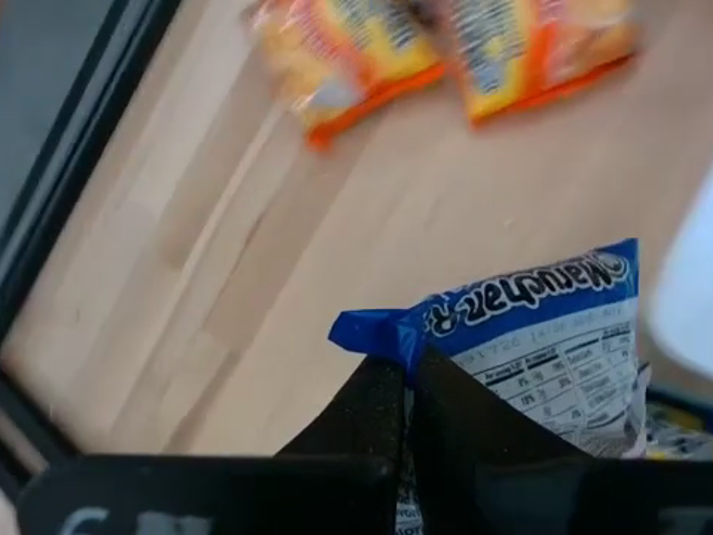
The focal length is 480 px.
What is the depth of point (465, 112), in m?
0.367
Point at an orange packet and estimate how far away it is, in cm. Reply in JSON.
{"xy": [535, 46], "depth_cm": 30.3}
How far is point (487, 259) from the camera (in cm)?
35.1
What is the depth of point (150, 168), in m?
0.469
